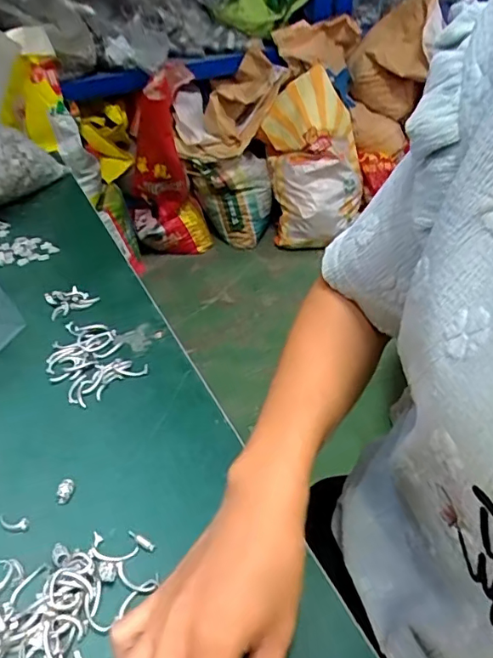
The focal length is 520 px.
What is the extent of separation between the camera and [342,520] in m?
0.450

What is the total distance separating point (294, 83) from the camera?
1.777 metres

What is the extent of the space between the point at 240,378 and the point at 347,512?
1.104 m

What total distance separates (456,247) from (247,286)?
1554 mm

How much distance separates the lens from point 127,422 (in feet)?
1.348

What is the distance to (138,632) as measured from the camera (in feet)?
0.860

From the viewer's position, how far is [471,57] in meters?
0.254

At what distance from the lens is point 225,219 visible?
197.8 centimetres

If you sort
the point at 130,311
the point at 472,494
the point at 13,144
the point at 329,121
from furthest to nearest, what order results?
the point at 329,121
the point at 13,144
the point at 130,311
the point at 472,494

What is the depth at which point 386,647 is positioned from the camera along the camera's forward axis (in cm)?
35.5

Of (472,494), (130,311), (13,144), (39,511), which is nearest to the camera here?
(472,494)

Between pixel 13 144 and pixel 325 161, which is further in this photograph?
pixel 325 161

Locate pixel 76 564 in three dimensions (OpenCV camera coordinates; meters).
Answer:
(-0.105, 0.146, 0.321)

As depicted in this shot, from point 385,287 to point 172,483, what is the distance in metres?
0.204

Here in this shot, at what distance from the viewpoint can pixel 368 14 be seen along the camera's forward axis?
199.7 centimetres

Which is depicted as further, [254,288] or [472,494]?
[254,288]

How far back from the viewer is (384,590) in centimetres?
37.7

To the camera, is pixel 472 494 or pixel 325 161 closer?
pixel 472 494

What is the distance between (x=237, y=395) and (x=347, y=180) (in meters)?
0.905

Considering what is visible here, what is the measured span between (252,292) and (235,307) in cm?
9.7

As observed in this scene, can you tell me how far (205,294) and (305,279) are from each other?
364 millimetres

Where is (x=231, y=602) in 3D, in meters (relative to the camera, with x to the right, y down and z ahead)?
(-0.007, 0.127, 0.241)

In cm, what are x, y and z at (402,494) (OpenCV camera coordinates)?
(10.0, 10.6, 33.1)
